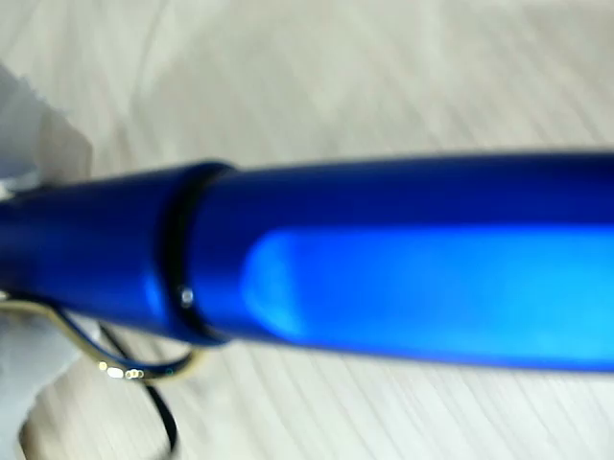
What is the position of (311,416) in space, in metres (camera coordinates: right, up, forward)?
(-0.006, -0.047, 0.149)

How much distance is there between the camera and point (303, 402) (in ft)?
0.492

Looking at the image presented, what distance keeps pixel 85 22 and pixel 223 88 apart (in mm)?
97

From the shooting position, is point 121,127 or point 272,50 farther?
point 121,127

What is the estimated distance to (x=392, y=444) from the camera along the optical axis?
0.453 feet

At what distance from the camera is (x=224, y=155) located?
0.165m

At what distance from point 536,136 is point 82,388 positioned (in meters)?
0.180

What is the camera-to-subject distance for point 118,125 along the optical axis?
189 mm

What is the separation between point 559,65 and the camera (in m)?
0.120

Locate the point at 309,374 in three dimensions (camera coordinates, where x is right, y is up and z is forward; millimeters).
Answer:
(-6, -35, 150)

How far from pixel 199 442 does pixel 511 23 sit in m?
0.152

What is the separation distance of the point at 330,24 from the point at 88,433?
0.172m

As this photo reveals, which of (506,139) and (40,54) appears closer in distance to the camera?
(506,139)

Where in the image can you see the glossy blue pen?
(384, 268)

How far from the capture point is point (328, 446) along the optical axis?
14.6 centimetres

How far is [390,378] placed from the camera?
0.139 metres

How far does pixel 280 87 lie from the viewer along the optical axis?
15.6 centimetres

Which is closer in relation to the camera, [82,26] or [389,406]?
[389,406]
